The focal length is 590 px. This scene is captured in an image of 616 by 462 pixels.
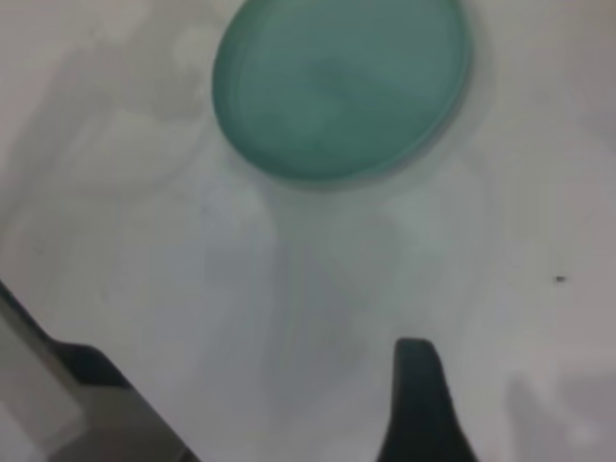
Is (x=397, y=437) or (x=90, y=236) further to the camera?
(x=90, y=236)

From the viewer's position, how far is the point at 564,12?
0.408 m

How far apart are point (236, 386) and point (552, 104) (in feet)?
0.935

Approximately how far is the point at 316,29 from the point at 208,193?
154 mm

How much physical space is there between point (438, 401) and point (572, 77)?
355 millimetres

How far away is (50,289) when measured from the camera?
1.644ft

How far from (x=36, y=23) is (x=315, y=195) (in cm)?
38.8

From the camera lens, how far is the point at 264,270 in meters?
0.432

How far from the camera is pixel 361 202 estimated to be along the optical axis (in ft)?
1.373

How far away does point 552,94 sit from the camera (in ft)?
1.291

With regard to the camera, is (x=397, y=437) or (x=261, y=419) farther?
(x=261, y=419)

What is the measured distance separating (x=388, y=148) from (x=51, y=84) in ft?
1.167

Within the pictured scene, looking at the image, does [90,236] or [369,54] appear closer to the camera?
[369,54]

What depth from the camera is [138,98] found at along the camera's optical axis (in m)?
0.530

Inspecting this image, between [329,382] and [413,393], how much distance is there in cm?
29.9

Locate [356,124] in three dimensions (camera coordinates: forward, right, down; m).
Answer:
(0.430, 0.035, -0.077)

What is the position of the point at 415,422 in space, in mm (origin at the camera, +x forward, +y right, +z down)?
(91, 17, 30)

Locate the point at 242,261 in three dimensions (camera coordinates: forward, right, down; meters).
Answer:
(0.441, -0.049, 0.023)

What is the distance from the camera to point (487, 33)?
42.1 centimetres

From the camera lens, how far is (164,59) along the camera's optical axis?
53.2cm

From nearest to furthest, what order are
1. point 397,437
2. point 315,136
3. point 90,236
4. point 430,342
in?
point 397,437 < point 430,342 < point 315,136 < point 90,236

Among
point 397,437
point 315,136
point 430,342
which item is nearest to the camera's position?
point 397,437

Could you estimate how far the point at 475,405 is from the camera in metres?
0.353
